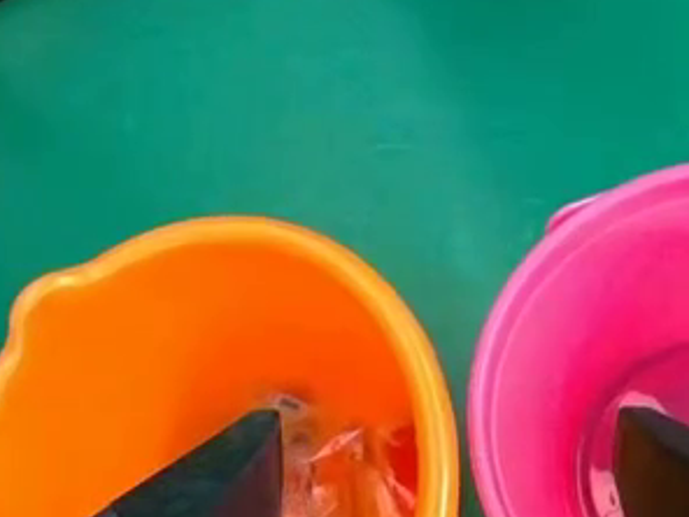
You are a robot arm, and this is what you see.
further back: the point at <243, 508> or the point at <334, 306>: The point at <334, 306>
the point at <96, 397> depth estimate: 28.2 centimeters
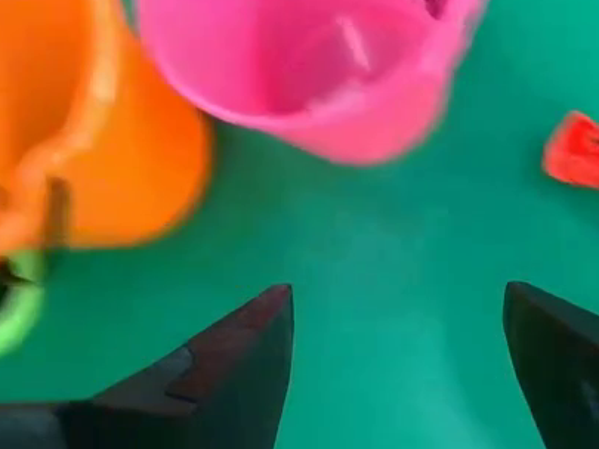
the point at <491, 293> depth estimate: 25.6 centimeters
